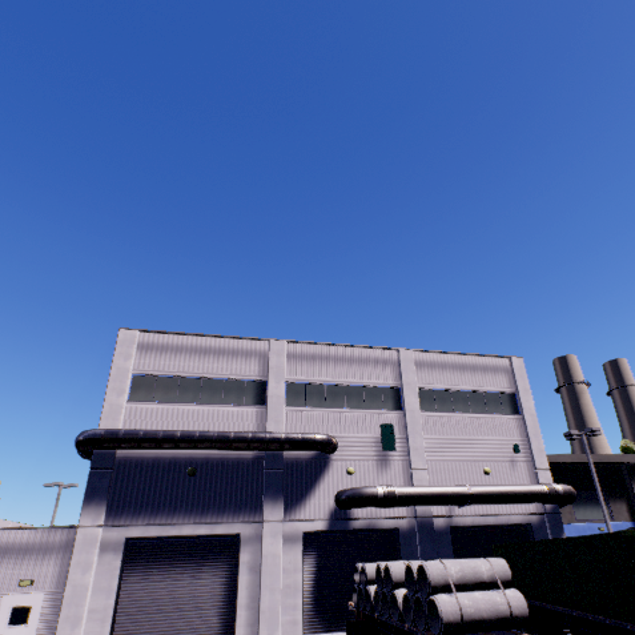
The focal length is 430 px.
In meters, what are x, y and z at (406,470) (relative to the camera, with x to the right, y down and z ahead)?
(5.00, 8.79, 22.62)

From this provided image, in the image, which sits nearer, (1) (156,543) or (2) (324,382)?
(1) (156,543)

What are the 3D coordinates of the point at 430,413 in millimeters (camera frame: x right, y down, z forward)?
(6850, 6054, 24690)

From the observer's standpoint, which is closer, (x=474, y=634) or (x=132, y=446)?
(x=474, y=634)

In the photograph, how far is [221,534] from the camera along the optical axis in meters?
19.5

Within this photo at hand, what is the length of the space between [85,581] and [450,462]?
18547 mm

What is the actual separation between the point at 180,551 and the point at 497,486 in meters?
16.4

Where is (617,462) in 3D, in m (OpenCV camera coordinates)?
(27.24, 13.53, 35.46)

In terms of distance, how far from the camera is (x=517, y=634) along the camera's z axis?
9208 mm

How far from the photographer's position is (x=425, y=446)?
23.5m

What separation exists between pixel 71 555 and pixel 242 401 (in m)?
10.0

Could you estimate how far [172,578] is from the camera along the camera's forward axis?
18592 millimetres

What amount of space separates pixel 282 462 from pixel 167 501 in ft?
18.7

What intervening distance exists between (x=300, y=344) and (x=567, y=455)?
27.1 m

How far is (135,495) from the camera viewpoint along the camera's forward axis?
19916mm

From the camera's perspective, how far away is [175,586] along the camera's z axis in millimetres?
18452

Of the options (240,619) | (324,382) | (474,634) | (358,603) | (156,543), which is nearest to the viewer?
(474,634)

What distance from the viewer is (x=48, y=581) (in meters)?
17.7

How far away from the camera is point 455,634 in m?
9.04

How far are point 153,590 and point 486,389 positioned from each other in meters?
21.1

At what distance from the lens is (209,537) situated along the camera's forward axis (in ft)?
64.9

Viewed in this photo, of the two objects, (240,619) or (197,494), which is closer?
(240,619)

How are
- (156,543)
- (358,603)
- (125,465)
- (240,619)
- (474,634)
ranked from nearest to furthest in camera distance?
(474,634) < (358,603) < (240,619) < (156,543) < (125,465)
